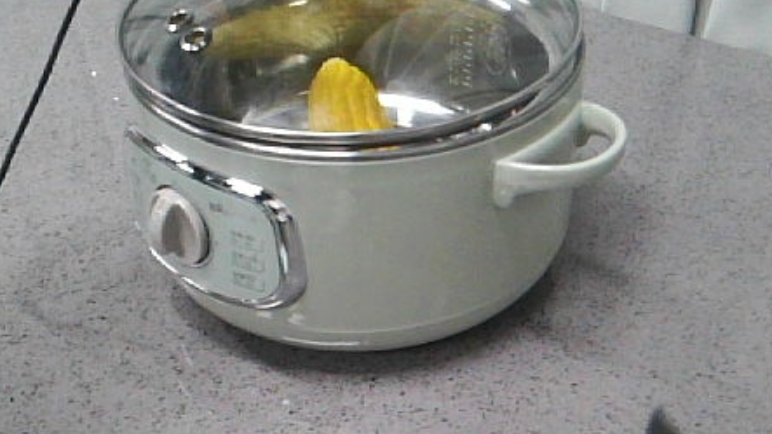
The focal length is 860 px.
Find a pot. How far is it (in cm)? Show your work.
Location: (392, 236)
Edge pixels: (131, 172), (614, 113)
Apparent size = √((614 - 131)² + (172 - 113)²) = 487 px
Actual size ≈ 23.6 cm
Distance = focal length · actual size / apparent size = 860 · 23.6 / 487 = 41.7 cm
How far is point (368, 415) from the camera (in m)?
0.429
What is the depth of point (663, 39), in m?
0.745
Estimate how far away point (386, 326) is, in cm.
42.2
